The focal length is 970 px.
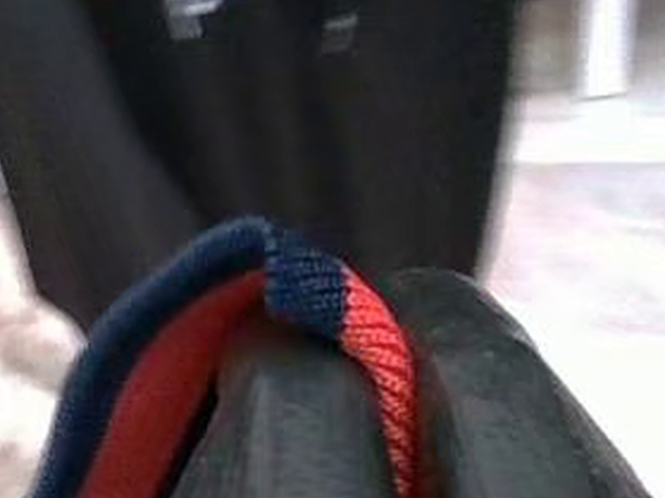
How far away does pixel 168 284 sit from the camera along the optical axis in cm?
8.1

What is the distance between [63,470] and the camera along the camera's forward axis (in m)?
0.090

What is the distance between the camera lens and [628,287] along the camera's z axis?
0.953 meters

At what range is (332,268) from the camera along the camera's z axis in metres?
0.075

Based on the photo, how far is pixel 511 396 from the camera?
0.068 m

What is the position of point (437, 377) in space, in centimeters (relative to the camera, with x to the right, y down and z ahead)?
(0.7, 0.9, 7.1)

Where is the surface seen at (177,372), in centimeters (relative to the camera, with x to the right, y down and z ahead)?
(-1.3, 1.1, 8.2)

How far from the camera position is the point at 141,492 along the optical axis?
0.088 meters

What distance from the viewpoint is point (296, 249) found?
7.5cm

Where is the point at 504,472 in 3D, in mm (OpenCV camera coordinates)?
(10, 14, 61)

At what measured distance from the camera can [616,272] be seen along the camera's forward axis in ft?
3.173

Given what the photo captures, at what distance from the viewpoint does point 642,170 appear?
105.1cm
